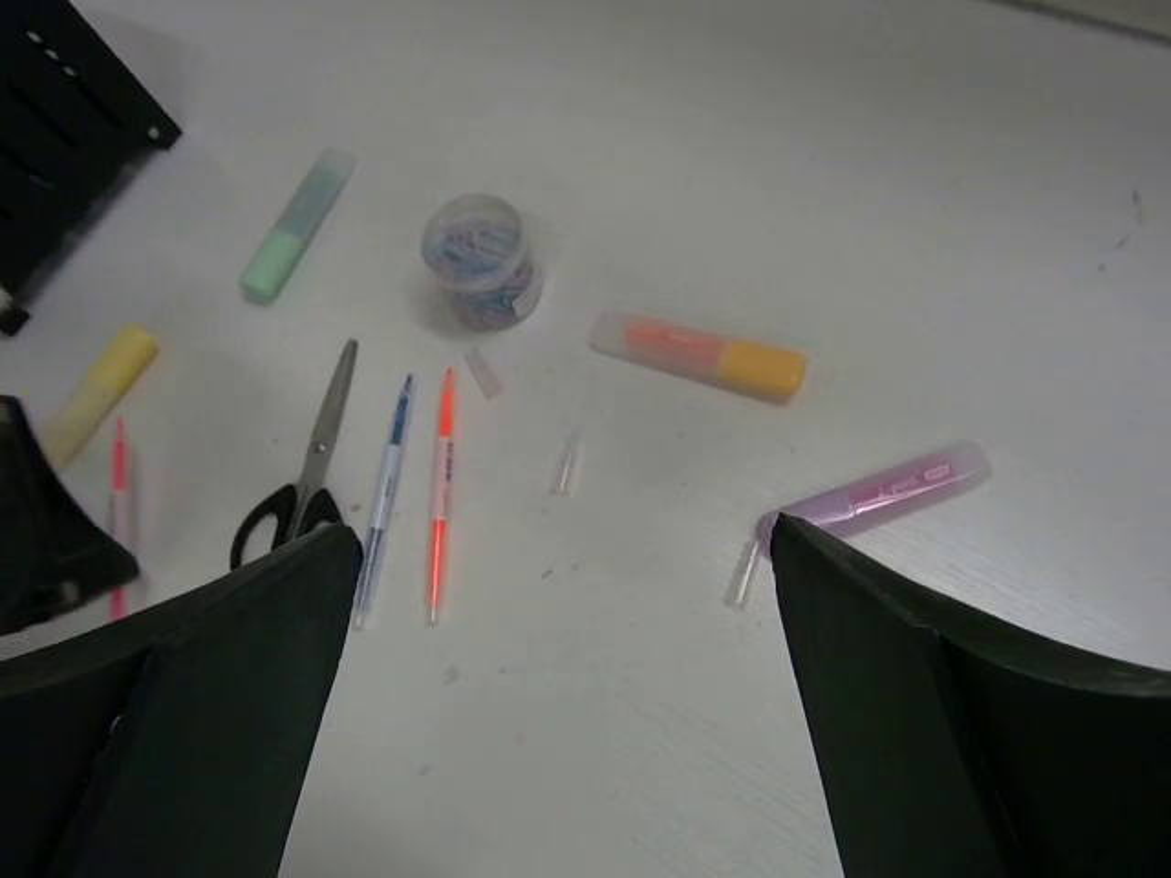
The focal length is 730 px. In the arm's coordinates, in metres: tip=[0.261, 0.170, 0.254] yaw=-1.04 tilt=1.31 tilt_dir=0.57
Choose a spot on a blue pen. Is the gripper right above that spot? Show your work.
Blue pen: pixel (392, 458)
Spot straight below the gripper: (640, 677)
Error right in the picture ≈ -0.135 m
Error up in the picture ≈ 0.121 m
Picture right, in the arm's axes = (cos(yaw), sin(yaw)) = (cos(-1.04), sin(-1.04)) = (0.506, -0.862)
Picture up, in the arm's axes = (-sin(yaw), cos(yaw)) = (0.862, 0.506)
Move = error right × picture right + error up × picture up = -0.135 × (0.506, -0.862) + 0.121 × (0.862, 0.506) = (0.036, 0.178) m
New position = tip + move = (0.261, 0.170) + (0.036, 0.178) = (0.297, 0.348) m
Length of the move = √(0.036² + 0.178²) = 0.182 m
Lined up (within 0.02 m)? 0.182 ≥ 0.02, so no
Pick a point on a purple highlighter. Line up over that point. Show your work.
Purple highlighter: pixel (848, 511)
Spot straight below the gripper: (640, 677)
Error right in the picture ≈ 0.106 m
Error up in the picture ≈ 0.074 m
Picture right, in the arm's axes = (cos(yaw), sin(yaw)) = (cos(-1.04), sin(-1.04)) = (0.506, -0.862)
Picture up, in the arm's axes = (-sin(yaw), cos(yaw)) = (0.862, 0.506)
Move = error right × picture right + error up × picture up = 0.106 × (0.506, -0.862) + 0.074 × (0.862, 0.506) = (0.117, -0.054) m
New position = tip + move = (0.261, 0.170) + (0.117, -0.054) = (0.378, 0.116) m
Length of the move = √(0.117² + (-0.054)²) = 0.129 m
Lined up before moving (within 0.02 m)? 0.129 ≥ 0.02, so no
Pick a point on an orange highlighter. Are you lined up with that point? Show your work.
Orange highlighter: pixel (725, 361)
Spot straight below the gripper: (640, 677)
Error right in the picture ≈ 0.053 m
Error up in the picture ≈ 0.159 m
Picture right, in the arm's axes = (cos(yaw), sin(yaw)) = (cos(-1.04), sin(-1.04)) = (0.506, -0.862)
Picture up, in the arm's axes = (-sin(yaw), cos(yaw)) = (0.862, 0.506)
Move = error right × picture right + error up × picture up = 0.053 × (0.506, -0.862) + 0.159 × (0.862, 0.506) = (0.164, 0.035) m
New position = tip + move = (0.261, 0.170) + (0.164, 0.035) = (0.425, 0.205) m
Length of the move = √(0.164² + 0.035²) = 0.168 m
Lined up (within 0.02 m)? 0.168 ≥ 0.02, so no
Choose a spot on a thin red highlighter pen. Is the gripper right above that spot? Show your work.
Thin red highlighter pen: pixel (445, 443)
Spot straight below the gripper: (640, 677)
Error right in the picture ≈ -0.104 m
Error up in the picture ≈ 0.127 m
Picture right, in the arm's axes = (cos(yaw), sin(yaw)) = (cos(-1.04), sin(-1.04)) = (0.506, -0.862)
Picture up, in the arm's axes = (-sin(yaw), cos(yaw)) = (0.862, 0.506)
Move = error right × picture right + error up × picture up = -0.104 × (0.506, -0.862) + 0.127 × (0.862, 0.506) = (0.057, 0.154) m
New position = tip + move = (0.261, 0.170) + (0.057, 0.154) = (0.318, 0.324) m
Length of the move = √(0.057² + 0.154²) = 0.164 m
Lined up (within 0.02 m)? 0.164 ≥ 0.02, so no
